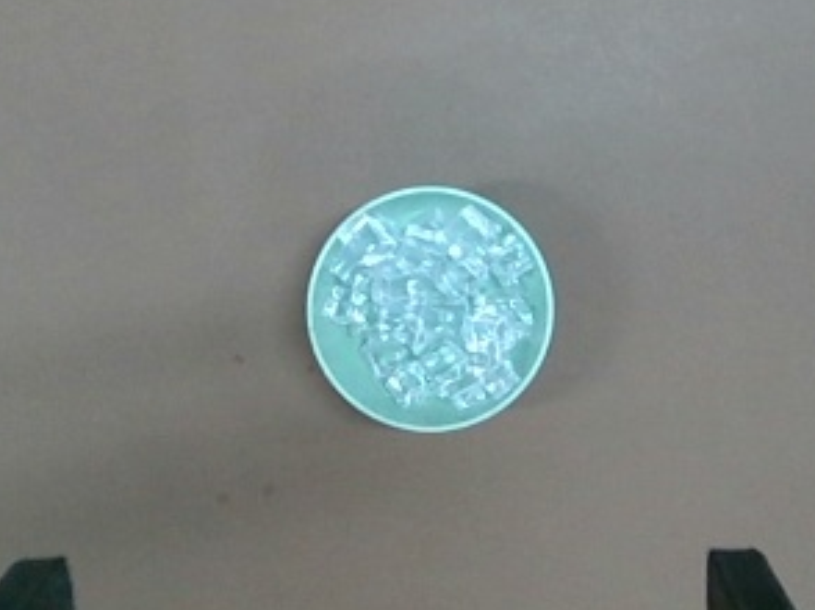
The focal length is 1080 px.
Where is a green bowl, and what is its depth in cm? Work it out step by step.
Pixel: (350, 372)
Endpoints: (306, 309), (553, 309)
Apparent size = 553 - 306 = 247 px
Real size: about 13.5 cm
Distance = focal length * real size / apparent size = 1080 * 13.5 / 247 = 59.0 cm
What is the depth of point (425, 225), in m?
0.590
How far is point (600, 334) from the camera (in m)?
0.637
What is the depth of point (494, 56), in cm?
63.2
